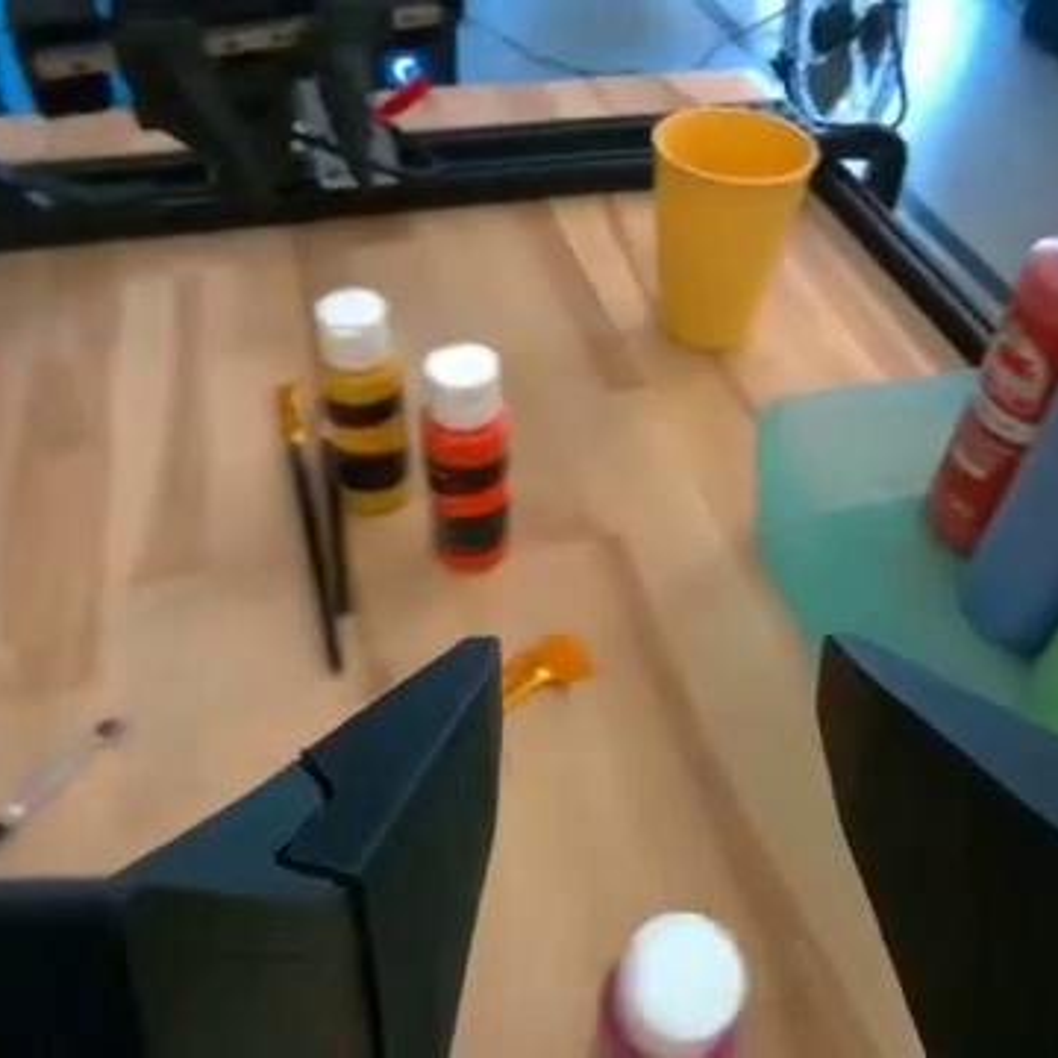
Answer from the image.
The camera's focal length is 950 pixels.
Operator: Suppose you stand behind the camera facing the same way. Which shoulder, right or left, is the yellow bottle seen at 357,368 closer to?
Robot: left
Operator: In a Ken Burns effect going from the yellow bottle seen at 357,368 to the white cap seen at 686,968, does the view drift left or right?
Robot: right
